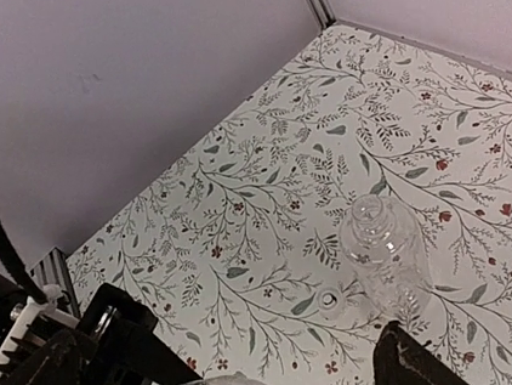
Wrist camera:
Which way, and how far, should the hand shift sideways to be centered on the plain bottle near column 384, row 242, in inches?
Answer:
5.0 inches right
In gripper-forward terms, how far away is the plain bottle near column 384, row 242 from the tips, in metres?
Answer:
0.175 metres
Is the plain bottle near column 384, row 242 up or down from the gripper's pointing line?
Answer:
down
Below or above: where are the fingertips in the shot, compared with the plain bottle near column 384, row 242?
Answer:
below
